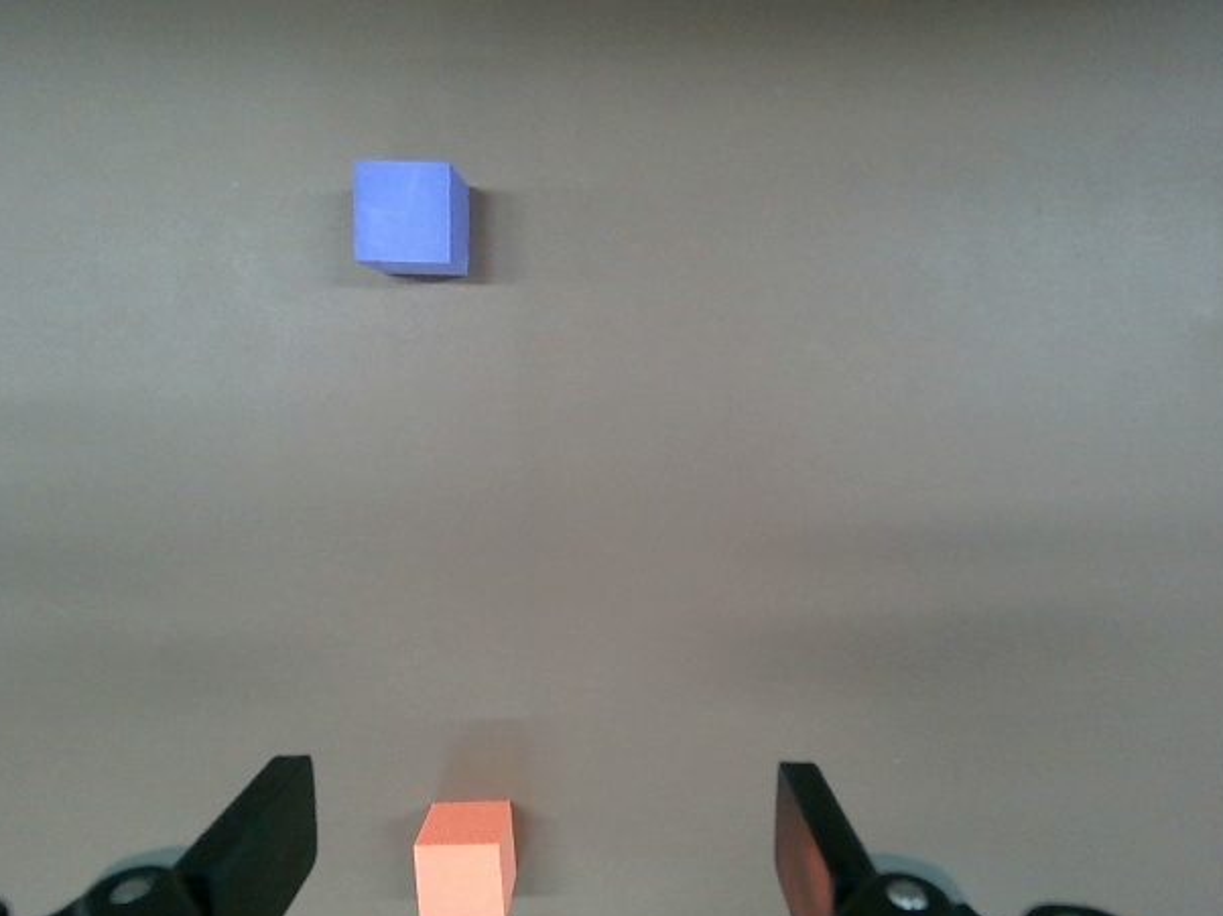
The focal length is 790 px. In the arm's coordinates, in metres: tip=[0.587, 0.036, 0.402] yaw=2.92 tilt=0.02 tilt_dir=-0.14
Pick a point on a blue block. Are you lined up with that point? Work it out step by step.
Blue block: pixel (411, 204)
Going straight down, the gripper lands at: (595, 507)
Gap right in the picture ≈ -0.109 m
Gap up in the picture ≈ 0.197 m
Picture right, in the arm's axes = (cos(yaw), sin(yaw)) = (cos(2.92), sin(2.92)) = (-0.976, 0.220)
Picture up, in the arm's axes = (-sin(yaw), cos(yaw)) = (-0.220, -0.976)
Move = gap right × picture right + gap up × picture up = -0.109 × (-0.976, 0.220) + 0.197 × (-0.220, -0.976) = (0.063, -0.216) m
Goal = tip + move = (0.587, 0.036) + (0.063, -0.216) = (0.650, -0.180) m
Distance to move = √(0.063² + (-0.216)²) = 0.225 m
Lined up (within 0.02 m)? 0.225 ≥ 0.02, so no
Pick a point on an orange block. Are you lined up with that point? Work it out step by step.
Orange block: pixel (466, 868)
Going straight down, the gripper lands at: (595, 507)
Gap right in the picture ≈ -0.093 m
Gap up in the picture ≈ -0.248 m
Picture right, in the arm's axes = (cos(yaw), sin(yaw)) = (cos(2.92), sin(2.92)) = (-0.976, 0.220)
Picture up, in the arm's axes = (-sin(yaw), cos(yaw)) = (-0.220, -0.976)
Move = gap right × picture right + gap up × picture up = -0.093 × (-0.976, 0.220) + (-0.248) × (-0.220, -0.976) = (0.145, 0.222) m
Goal = tip + move = (0.587, 0.036) + (0.145, 0.222) = (0.732, 0.258) m
Distance to move = √(0.145² + 0.222²) = 0.265 m
Lined up (within 0.02 m)? 0.265 ≥ 0.02, so no
